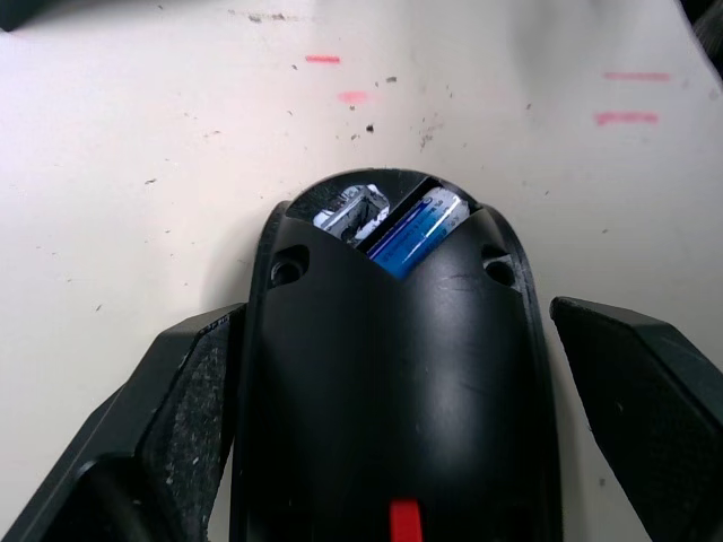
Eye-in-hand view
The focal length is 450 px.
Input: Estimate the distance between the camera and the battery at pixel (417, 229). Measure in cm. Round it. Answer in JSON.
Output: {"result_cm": 10}
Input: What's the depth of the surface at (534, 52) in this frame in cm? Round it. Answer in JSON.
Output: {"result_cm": 17}
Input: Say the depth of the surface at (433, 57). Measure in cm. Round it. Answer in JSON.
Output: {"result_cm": 16}
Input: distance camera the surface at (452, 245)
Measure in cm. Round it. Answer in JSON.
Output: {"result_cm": 10}
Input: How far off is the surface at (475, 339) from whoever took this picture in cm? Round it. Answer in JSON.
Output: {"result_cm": 9}
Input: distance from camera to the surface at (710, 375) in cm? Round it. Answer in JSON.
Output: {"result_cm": 6}
